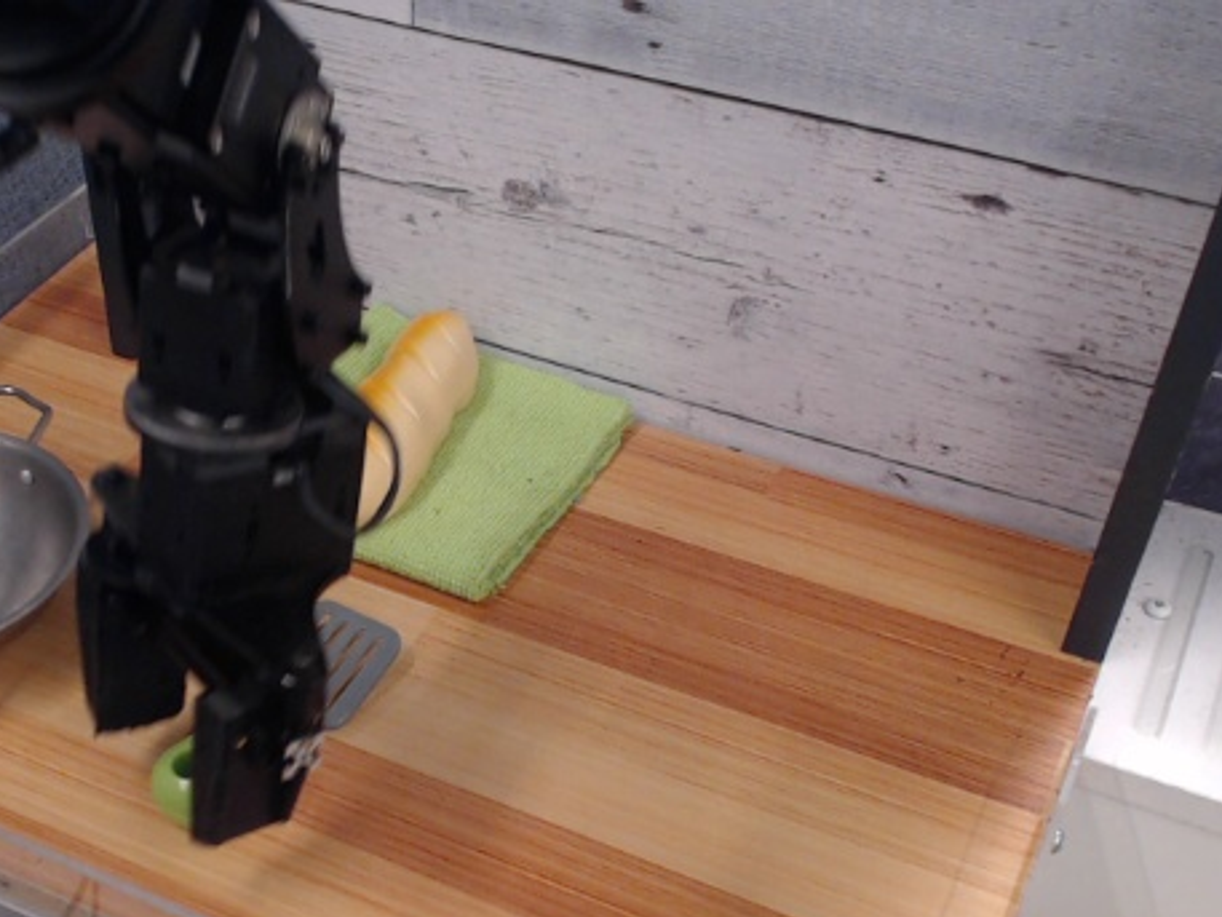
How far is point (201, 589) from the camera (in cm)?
38.1
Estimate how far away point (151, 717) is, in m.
0.45
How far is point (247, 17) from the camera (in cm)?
29.8
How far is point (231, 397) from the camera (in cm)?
35.7
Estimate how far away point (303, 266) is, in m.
0.34
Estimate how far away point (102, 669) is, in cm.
42.8
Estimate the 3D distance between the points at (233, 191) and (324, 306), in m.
0.05
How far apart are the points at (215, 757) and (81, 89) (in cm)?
16.8
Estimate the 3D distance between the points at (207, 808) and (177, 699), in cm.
6.3
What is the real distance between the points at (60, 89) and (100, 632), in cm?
18.7
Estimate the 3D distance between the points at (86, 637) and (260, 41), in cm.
17.9
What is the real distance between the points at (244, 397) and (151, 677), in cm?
11.1
